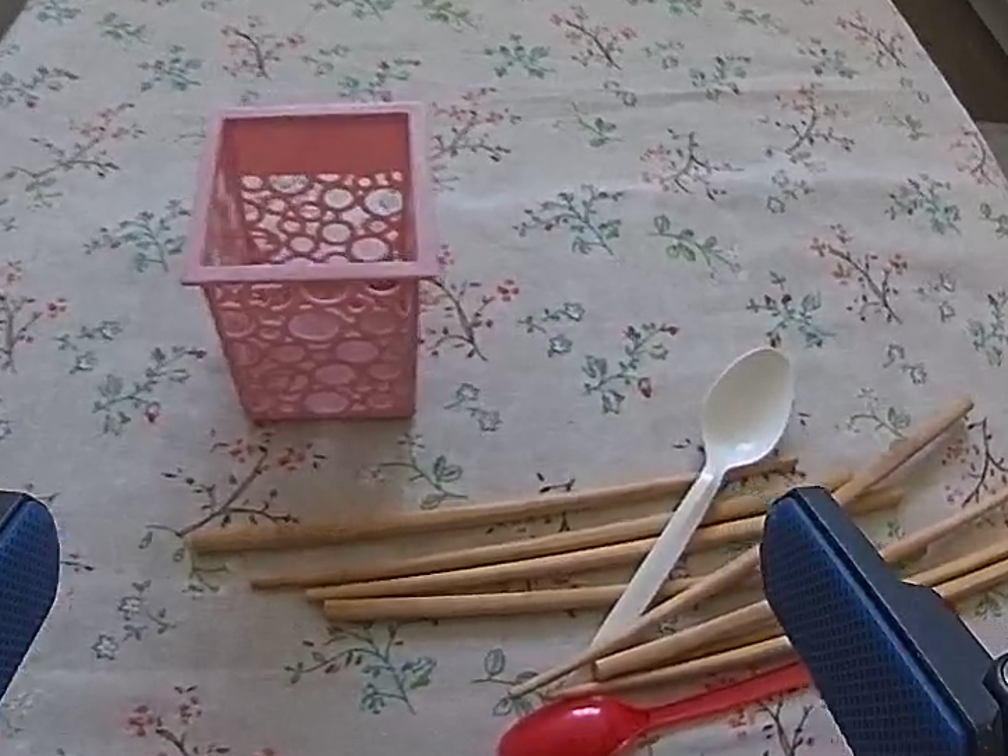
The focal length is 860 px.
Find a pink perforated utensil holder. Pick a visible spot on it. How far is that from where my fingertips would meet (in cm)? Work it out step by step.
Where the fingertips would meet: pixel (410, 475), depth ≈ 13.1 cm
Pink perforated utensil holder: pixel (311, 206), depth ≈ 33.0 cm
Forward = object depth - fingertip depth = 33.0 - 13.1 = 19.9 cm
Right of the fingertips ≈ -3.9 cm
Down from the fingertips ≈ -5.2 cm
Straight-line distance = √(forward² + right² + down²) = √(19.9² + (-3.9)² + (-5.2)²) = 20.9 cm
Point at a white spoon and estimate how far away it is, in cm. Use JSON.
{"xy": [752, 401], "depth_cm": 33.6}
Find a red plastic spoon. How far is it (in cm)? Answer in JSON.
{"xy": [558, 739], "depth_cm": 24.9}
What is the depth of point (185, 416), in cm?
33.8
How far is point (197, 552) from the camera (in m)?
0.301
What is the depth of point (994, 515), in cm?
30.1
